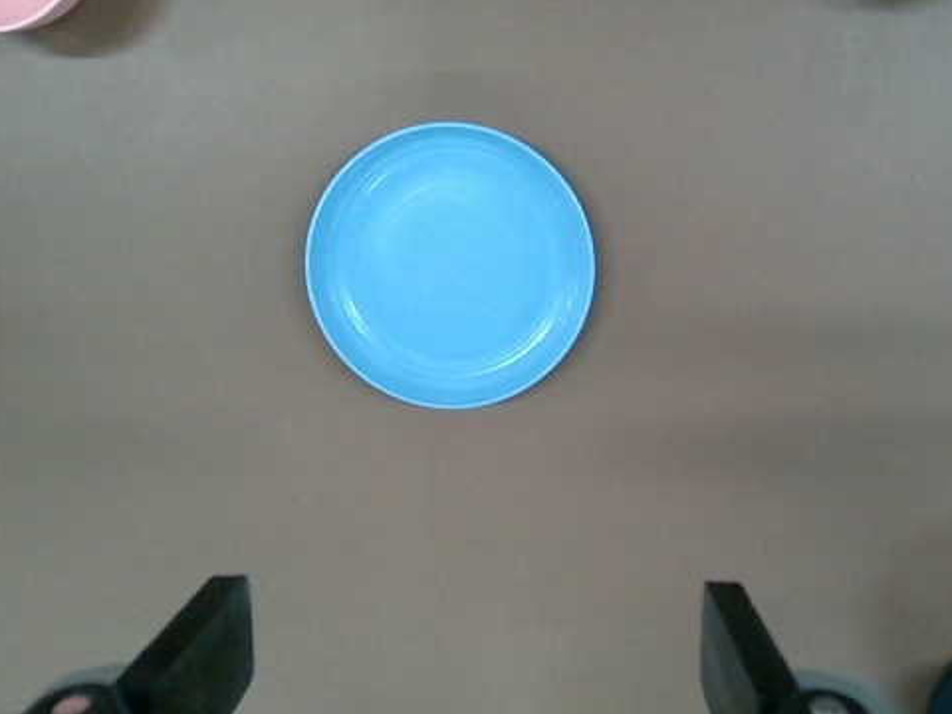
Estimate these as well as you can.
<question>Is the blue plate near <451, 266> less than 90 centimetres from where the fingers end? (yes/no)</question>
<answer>Yes.</answer>
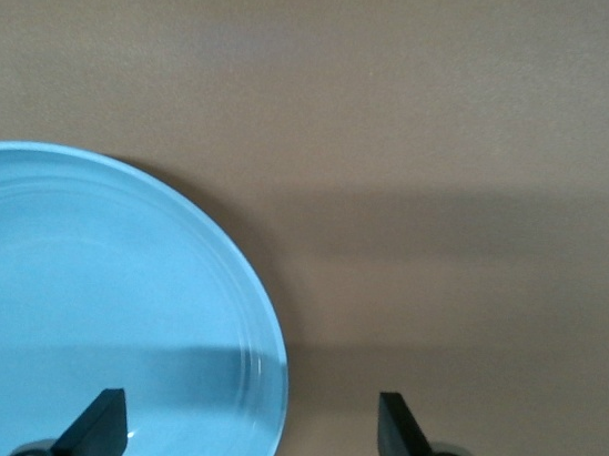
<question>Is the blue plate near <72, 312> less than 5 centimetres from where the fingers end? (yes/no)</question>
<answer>No.</answer>
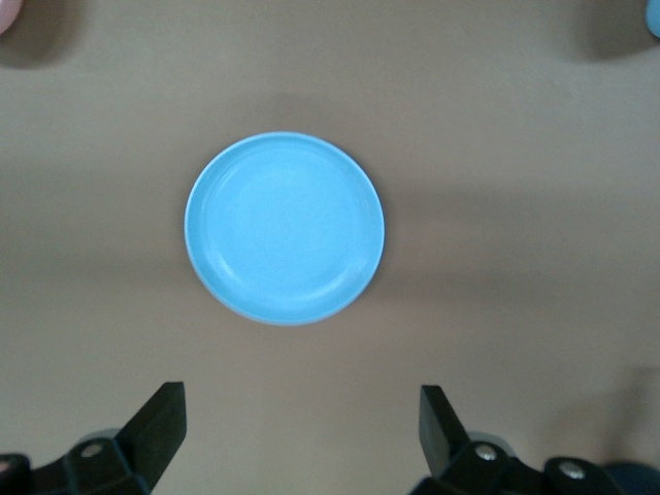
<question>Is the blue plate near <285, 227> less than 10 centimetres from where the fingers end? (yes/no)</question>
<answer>No.</answer>
